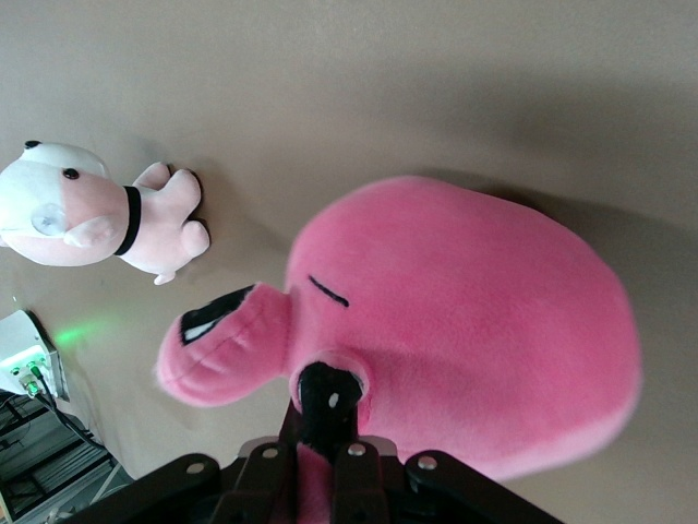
Operator: Tell me how far into the scene the spot at (5, 194) sits, measured from the camera. [mm] Roughly is fine.
Robot: 349
Operator: Tell me how far into the scene the spot at (235, 308) sits, measured from the camera. [mm] Roughly is fine.
Robot: 168
Operator: Tell me how far into the scene the spot at (123, 157) sits, measured from the camera. [mm] Roughly is fine.
Robot: 538
Operator: Tell me how far into the scene the spot at (83, 316) sits, measured from the camera. [mm] Roughly is fine.
Robot: 804
Operator: Tell me how far into the scene the spot at (21, 43) sits, measured from the camera. [mm] Roughly is fine.
Robot: 605
Operator: Tell me how far into the scene the spot at (60, 272) sits, measured from the camera. [mm] Roughly is fine.
Robot: 806
Operator: Could you estimate how far the spot at (81, 388) is from the camera? [mm] Roughly is fine.
Robot: 962
